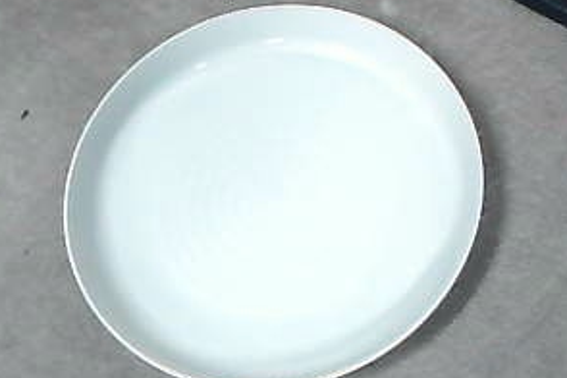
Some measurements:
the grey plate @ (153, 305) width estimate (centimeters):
18.4
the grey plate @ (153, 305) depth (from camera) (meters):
0.387
